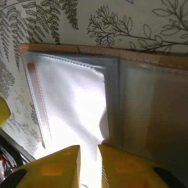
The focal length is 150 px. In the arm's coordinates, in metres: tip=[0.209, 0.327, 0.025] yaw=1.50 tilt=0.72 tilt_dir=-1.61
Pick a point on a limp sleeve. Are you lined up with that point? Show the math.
Limp sleeve: pixel (75, 98)
Where the gripper would land if it went straight down: (98, 143)
Offset right in the picture ≈ -0.018 m
Offset up in the picture ≈ 0.028 m
Picture right, in the arm's axes = (cos(yaw), sin(yaw)) = (cos(1.50), sin(1.50)) = (0.071, 0.997)
Picture up, in the arm's axes = (-sin(yaw), cos(yaw)) = (-0.997, 0.071)
Move = offset right · picture right + offset up · picture up = -0.018 · (0.071, 0.997) + 0.028 · (-0.997, 0.071) = (-0.029, -0.016) m
Goal = tip + move = (0.209, 0.327) + (-0.029, -0.016) = (0.180, 0.311) m
Distance to move = √((-0.029)² + (-0.016)²) = 0.033 m
Lined up (within 0.02 m)? 0.033 ≥ 0.02, so no
